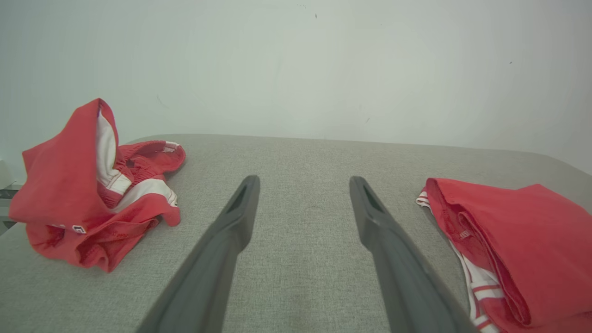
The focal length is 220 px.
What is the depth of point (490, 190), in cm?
27.6
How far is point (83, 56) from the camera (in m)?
0.533
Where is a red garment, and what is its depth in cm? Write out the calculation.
Pixel: (93, 197)
Edge pixels: (57, 135), (140, 238)
Apparent size = √((140 - 57)² + (238 - 135)²) = 132 px
True size ≈ 12.0 cm
Distance = focal length × true size / apparent size = 220 × 12.0 / 132 = 20.0 cm
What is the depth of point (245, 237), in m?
0.087
